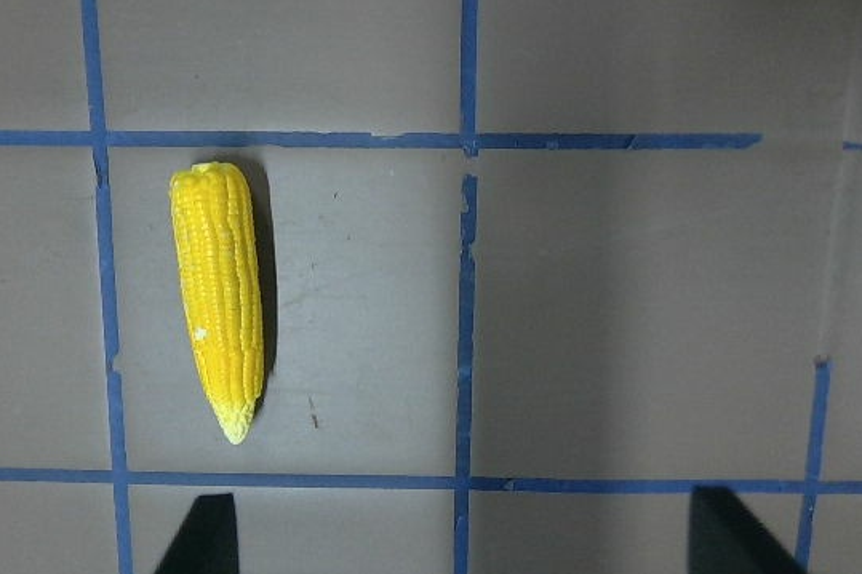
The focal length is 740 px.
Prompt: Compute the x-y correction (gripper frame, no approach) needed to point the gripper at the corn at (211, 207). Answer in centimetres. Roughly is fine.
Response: 13 cm to the left; 5 cm up

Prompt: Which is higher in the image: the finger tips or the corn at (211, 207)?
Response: the corn at (211, 207)

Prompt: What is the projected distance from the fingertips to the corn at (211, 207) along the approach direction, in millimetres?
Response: 292 mm

